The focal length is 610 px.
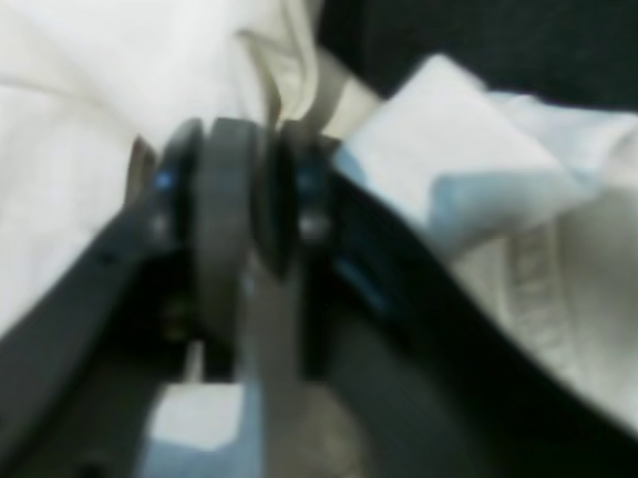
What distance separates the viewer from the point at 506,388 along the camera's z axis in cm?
6.4

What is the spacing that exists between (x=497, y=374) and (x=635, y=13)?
3.51 inches

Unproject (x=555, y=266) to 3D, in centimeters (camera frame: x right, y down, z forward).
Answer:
(4.3, 0.5, 11.8)

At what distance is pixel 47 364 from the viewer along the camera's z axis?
6.1 cm

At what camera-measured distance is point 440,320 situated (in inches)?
2.85

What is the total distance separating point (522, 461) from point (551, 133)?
79 mm

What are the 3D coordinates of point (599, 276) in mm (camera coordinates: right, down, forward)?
(51, 7, 118)

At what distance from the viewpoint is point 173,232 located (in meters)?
0.086

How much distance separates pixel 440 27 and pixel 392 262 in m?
0.068

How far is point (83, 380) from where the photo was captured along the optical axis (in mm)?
61

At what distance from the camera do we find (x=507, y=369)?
67 mm

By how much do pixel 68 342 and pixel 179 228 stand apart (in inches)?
1.06

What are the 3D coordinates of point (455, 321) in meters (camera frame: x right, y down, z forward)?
(0.015, 0.009, 0.073)

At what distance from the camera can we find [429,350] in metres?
0.068

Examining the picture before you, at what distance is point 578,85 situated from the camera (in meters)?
0.125

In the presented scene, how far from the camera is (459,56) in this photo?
0.421ft
